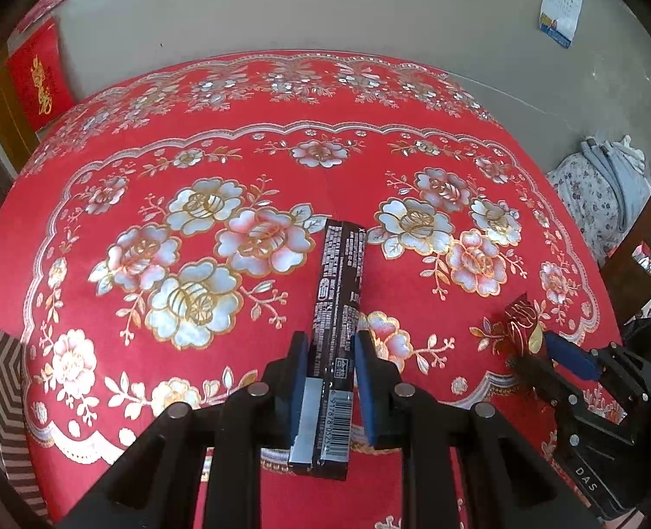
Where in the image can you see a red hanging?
(38,84)

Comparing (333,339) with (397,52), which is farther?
(397,52)

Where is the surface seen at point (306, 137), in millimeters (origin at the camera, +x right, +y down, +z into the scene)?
(-18, -119, 230)

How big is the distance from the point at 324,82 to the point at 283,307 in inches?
12.54

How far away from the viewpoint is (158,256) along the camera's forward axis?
153 millimetres

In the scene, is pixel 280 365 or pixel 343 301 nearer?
pixel 280 365

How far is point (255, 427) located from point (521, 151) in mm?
460

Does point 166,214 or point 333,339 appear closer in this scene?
point 333,339

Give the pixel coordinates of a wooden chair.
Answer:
(624, 271)

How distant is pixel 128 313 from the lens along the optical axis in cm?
13.2

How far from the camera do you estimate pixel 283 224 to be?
17.7 centimetres

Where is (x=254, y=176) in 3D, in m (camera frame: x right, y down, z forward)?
(-0.056, -0.069, 0.197)

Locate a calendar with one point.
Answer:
(558, 14)

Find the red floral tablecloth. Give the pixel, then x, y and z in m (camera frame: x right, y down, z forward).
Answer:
[159, 334], at (-0.097, 0.040, 0.130)

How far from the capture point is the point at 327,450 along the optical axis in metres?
0.09

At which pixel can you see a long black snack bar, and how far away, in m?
[338,299], 0.138 m

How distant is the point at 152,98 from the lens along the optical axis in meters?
0.27

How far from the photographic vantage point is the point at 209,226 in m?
0.17

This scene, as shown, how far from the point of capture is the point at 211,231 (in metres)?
0.17

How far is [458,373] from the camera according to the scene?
14.0 cm

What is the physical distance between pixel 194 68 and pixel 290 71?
6.96 inches

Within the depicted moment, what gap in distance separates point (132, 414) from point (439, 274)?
0.22 metres
